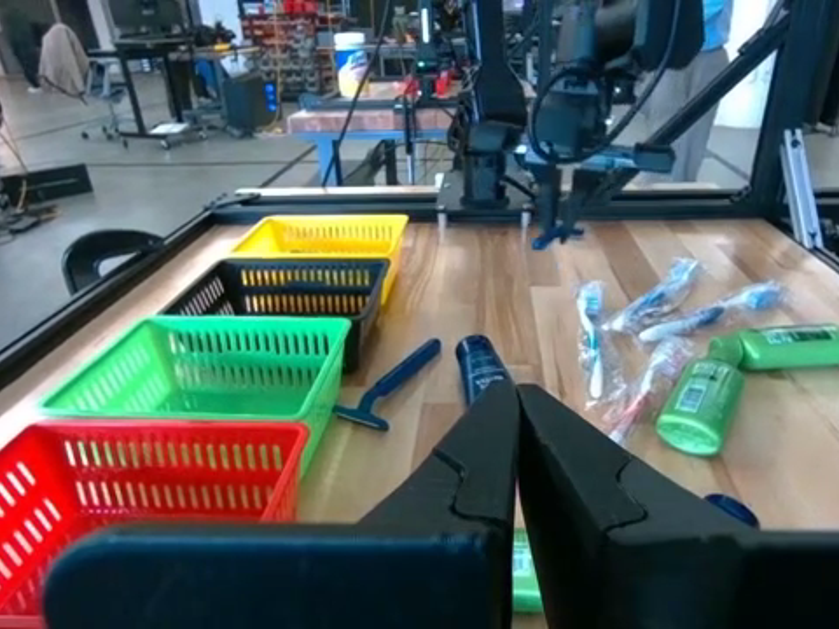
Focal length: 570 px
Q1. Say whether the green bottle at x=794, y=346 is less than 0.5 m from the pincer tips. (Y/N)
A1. Y

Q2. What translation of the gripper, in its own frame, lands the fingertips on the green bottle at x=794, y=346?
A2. 0.230 m right / 0.102 m down / 0.281 m forward

